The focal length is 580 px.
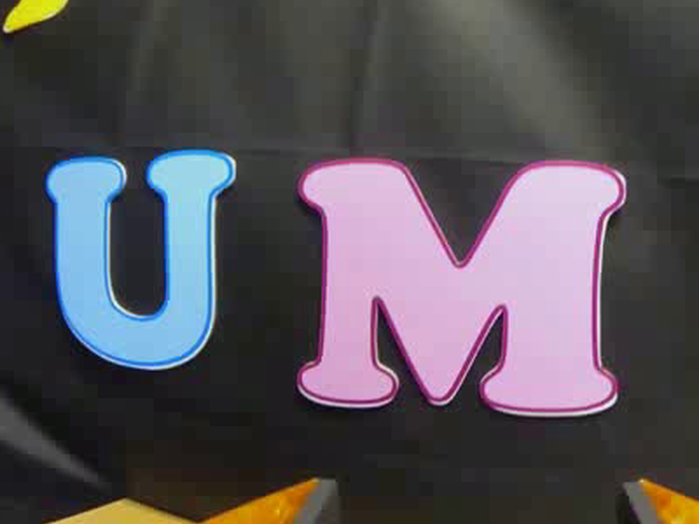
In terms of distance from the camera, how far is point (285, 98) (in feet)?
1.949

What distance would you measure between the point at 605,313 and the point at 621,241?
8.3cm

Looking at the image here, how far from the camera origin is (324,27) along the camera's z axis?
58.3 centimetres

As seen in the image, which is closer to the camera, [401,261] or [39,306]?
[401,261]

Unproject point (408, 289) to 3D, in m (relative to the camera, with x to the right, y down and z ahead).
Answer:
(0.058, 0.031, 0.563)

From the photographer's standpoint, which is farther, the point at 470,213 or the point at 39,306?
the point at 39,306

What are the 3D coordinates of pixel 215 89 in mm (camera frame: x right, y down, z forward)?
(-162, -222, 620)

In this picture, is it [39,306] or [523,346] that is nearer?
[523,346]

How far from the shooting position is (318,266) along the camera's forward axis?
1.935 feet

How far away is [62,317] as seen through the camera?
718 mm

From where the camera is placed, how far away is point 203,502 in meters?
0.711

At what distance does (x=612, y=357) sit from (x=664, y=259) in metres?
0.124

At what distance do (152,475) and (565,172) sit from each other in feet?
2.311

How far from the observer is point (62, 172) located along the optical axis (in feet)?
2.279

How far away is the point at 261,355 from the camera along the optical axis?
627mm

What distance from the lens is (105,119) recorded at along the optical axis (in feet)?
2.199

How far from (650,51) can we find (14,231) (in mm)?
871

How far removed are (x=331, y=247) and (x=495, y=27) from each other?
0.316 meters

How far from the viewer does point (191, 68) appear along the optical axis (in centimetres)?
63.1

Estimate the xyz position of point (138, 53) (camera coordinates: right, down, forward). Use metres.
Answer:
(-0.285, -0.297, 0.657)

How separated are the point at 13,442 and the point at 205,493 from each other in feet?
1.347
